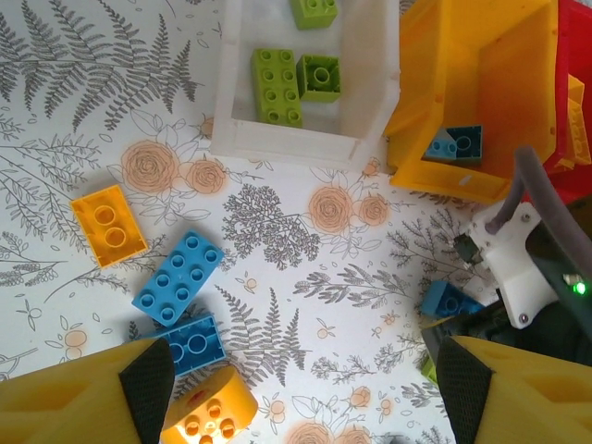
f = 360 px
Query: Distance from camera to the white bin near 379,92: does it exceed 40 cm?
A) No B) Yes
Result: A
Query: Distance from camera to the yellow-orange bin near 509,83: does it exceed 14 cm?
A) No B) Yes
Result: B
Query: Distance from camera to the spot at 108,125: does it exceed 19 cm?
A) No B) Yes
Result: B
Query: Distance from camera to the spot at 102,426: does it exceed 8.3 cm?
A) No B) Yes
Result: A
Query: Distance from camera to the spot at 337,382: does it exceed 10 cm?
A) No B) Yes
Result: B
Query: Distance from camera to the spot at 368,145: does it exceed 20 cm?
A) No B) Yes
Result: B
